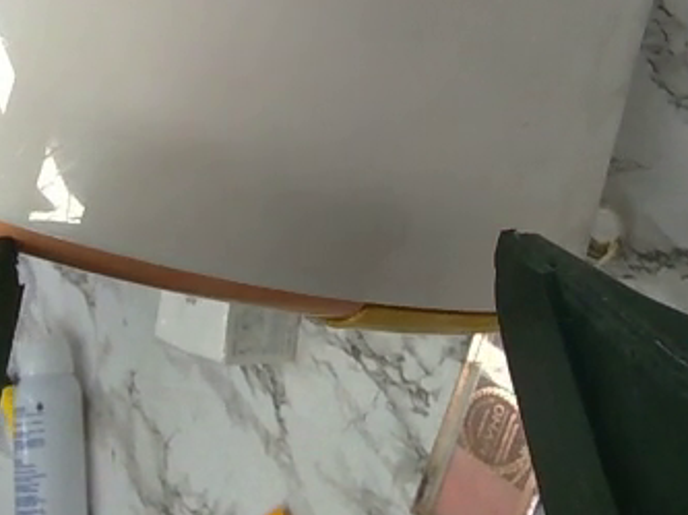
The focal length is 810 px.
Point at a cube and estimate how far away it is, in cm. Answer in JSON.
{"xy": [222, 323], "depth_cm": 38.2}
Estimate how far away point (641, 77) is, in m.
0.30
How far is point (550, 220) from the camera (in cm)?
15.6
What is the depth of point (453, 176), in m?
0.14
